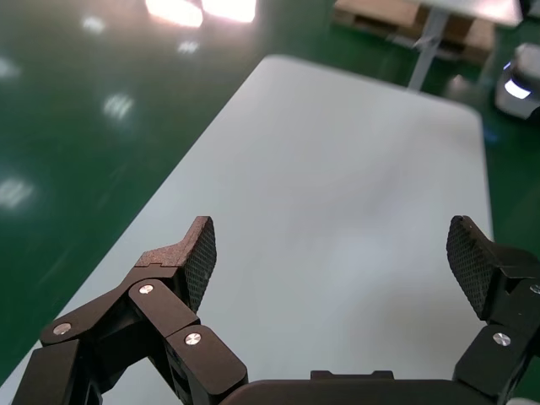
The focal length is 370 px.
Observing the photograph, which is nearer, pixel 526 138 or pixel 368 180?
pixel 368 180

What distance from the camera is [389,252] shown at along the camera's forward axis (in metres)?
0.590

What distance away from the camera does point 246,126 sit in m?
0.730

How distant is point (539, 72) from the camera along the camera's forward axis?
170.5 cm

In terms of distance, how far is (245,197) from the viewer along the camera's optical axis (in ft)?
2.023

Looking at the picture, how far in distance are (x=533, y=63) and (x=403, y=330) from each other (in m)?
1.918

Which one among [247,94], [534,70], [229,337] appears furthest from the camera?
[534,70]

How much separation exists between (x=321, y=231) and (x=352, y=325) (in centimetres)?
15.7

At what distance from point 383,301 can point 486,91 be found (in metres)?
2.015

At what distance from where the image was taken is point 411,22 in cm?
227.6

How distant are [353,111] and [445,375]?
22.03 inches

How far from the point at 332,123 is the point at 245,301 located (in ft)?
1.451

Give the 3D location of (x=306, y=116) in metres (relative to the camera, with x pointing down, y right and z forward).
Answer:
(-0.182, 0.079, 0.777)

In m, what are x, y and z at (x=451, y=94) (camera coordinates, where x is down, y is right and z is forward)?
(-0.606, 1.014, 1.966)

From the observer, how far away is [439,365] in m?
0.486

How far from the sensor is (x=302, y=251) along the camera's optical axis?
56.8 cm

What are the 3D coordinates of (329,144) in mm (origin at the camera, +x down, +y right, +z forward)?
(-117, 121, 736)

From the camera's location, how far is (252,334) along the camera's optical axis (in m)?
0.478

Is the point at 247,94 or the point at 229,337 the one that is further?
the point at 247,94

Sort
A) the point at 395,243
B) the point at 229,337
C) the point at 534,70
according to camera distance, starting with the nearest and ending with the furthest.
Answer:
the point at 229,337 → the point at 395,243 → the point at 534,70

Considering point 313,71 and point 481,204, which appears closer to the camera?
point 481,204

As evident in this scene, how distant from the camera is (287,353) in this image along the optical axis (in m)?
0.469

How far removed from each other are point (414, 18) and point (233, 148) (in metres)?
2.183
